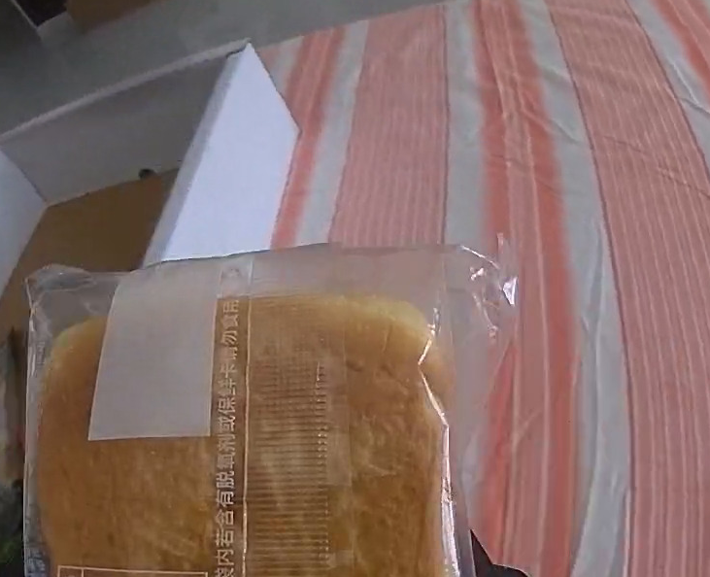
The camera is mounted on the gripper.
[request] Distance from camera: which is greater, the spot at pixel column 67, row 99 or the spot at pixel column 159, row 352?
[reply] the spot at pixel column 67, row 99
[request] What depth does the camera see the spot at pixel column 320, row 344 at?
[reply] 9.4 cm
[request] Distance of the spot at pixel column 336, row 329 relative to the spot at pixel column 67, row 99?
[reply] 265.0 cm
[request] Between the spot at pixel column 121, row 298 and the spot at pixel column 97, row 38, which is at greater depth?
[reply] the spot at pixel column 97, row 38
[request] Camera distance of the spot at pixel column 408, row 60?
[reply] 54.0 cm
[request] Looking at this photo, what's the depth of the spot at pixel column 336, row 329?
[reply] 9.5 cm
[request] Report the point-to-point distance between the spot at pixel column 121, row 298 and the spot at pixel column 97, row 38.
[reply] 305.6 cm
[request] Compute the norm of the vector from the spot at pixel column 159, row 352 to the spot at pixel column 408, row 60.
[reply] 50.9 cm
